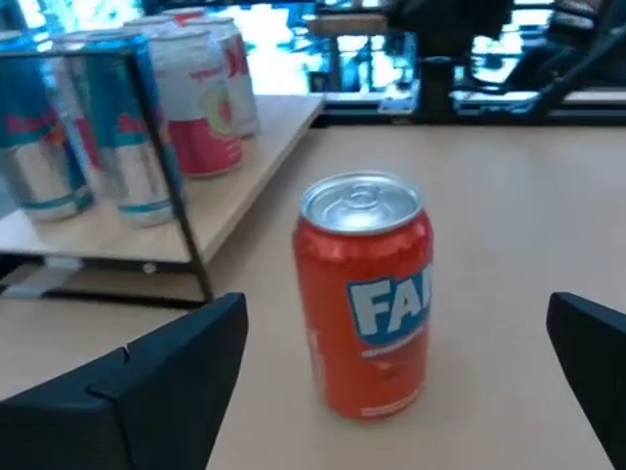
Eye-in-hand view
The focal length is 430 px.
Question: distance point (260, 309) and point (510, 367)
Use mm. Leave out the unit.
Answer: 182

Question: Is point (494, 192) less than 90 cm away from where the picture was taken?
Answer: yes

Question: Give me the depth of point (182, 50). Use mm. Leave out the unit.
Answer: 358

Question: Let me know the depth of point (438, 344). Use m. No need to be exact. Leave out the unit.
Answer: 0.28

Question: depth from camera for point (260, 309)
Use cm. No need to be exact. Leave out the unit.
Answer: 34

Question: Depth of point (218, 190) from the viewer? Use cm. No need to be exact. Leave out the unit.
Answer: 40

